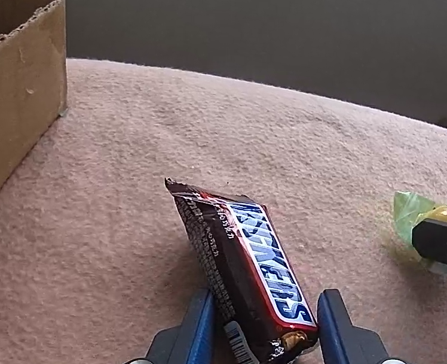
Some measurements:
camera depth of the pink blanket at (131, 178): 6.2 inches
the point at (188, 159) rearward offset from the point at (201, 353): 3.3 inches
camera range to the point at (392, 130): 9.0 inches
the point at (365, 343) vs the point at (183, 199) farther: the point at (183, 199)
